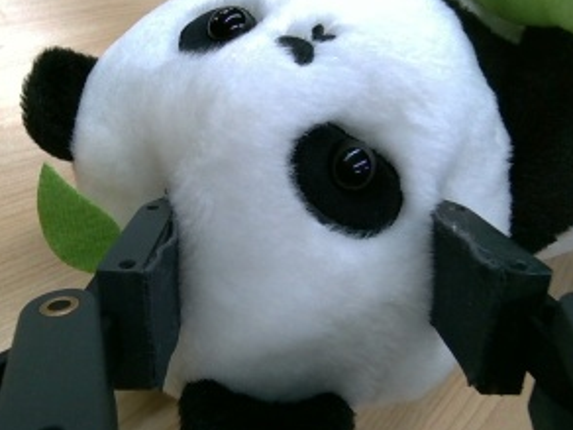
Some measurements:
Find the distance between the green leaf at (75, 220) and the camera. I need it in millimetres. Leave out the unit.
122

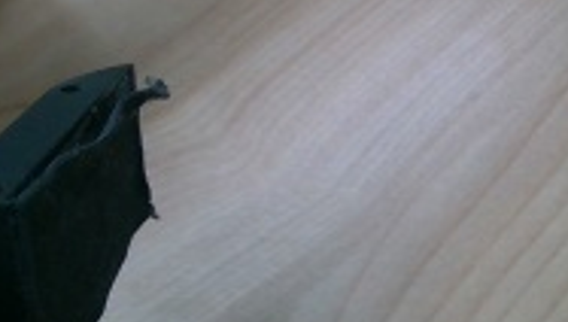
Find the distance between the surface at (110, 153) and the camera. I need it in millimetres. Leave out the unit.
86

